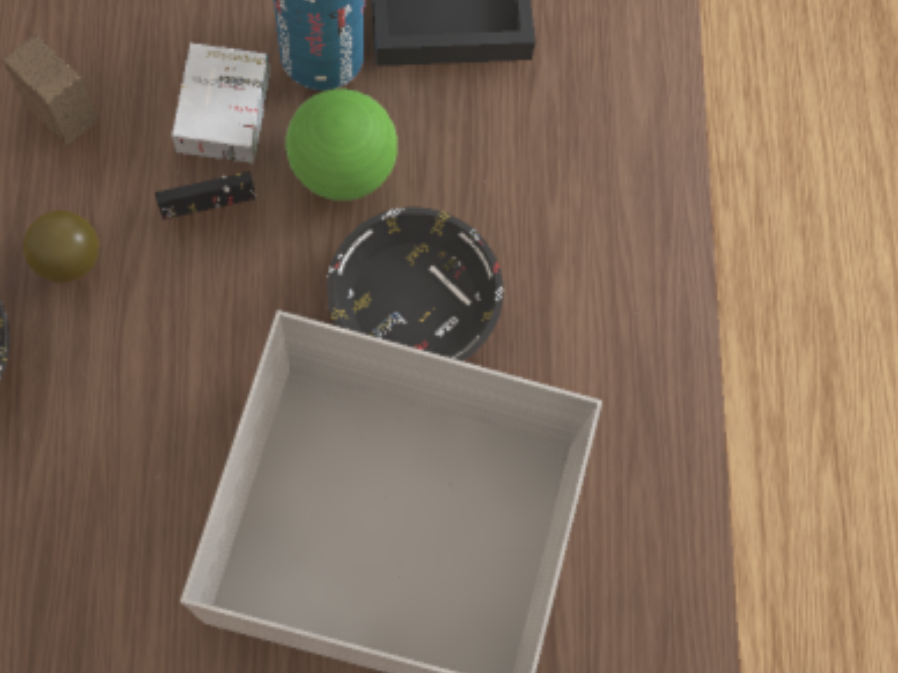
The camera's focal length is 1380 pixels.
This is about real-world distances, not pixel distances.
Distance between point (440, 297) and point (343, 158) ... 10.3 cm
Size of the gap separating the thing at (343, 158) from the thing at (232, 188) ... 2.4 cm
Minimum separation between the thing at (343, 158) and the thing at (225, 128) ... 2.2 cm
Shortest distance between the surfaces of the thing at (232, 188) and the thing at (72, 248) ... 3.9 cm
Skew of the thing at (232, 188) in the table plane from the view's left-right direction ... 16 deg
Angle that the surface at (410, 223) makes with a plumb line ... 29 deg
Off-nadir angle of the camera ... 18 deg
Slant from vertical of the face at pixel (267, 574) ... 90 deg
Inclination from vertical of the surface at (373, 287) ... 90 deg
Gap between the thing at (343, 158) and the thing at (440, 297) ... 1.5 cm
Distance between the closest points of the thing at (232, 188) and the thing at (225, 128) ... 1.7 cm
